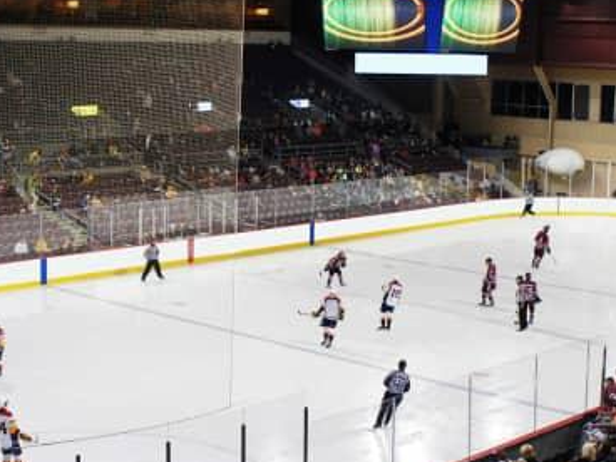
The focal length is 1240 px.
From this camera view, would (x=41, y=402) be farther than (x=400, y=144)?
No

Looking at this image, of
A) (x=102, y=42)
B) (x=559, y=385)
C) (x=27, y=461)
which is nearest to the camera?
(x=102, y=42)

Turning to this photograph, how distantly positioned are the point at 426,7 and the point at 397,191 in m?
11.0

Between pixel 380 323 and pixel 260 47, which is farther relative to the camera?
pixel 260 47

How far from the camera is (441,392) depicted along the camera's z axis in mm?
16323

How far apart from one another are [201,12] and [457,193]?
86.4ft

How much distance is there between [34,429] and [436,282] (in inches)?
464

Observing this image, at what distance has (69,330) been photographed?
795 inches

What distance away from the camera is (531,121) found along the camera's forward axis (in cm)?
4261

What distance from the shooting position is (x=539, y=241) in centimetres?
2565

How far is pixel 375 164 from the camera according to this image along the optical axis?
37.1m

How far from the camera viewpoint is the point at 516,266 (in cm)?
2704

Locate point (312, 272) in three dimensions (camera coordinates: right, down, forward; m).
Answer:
(0.09, 0.85, 26.03)

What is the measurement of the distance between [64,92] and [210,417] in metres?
5.53

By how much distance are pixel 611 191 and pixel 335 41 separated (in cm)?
1867

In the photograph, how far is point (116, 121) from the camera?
35.3 feet

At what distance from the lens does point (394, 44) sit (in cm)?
2350

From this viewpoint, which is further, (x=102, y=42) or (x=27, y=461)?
(x=27, y=461)

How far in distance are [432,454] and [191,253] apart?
12.2 meters

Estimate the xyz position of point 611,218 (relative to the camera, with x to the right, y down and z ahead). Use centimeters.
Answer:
(893, -37, 3615)

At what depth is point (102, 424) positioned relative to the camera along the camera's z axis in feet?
49.1

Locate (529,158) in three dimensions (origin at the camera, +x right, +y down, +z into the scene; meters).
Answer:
(7.62, -2.50, 42.38)

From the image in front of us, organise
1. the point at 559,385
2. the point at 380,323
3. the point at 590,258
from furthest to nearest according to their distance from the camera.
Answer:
1. the point at 590,258
2. the point at 380,323
3. the point at 559,385
